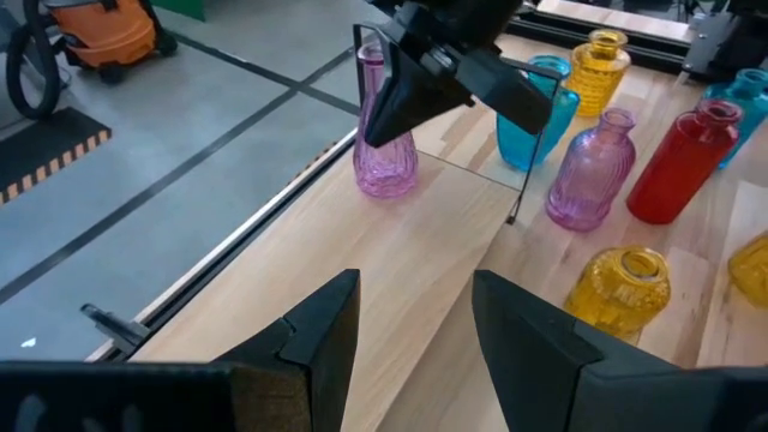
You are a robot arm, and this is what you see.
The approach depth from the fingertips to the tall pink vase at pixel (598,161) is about 268 millimeters.
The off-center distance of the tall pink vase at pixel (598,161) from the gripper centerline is 190 millimeters to the right.
